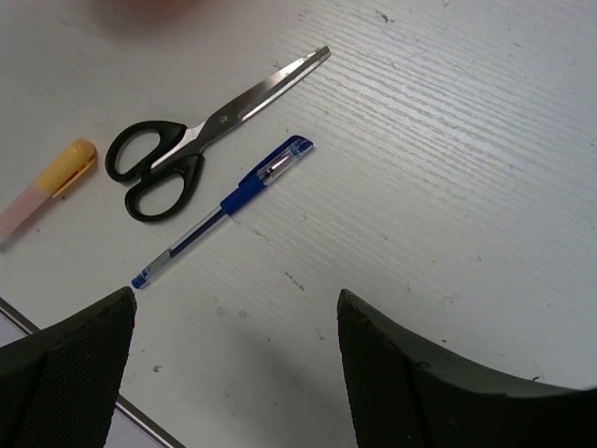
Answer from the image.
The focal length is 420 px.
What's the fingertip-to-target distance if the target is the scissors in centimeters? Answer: 14.5 cm
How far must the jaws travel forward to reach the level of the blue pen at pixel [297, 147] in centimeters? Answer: 11.6 cm
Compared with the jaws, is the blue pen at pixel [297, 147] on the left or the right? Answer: right
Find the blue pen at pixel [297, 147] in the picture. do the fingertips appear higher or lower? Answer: lower
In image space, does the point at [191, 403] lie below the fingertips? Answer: yes
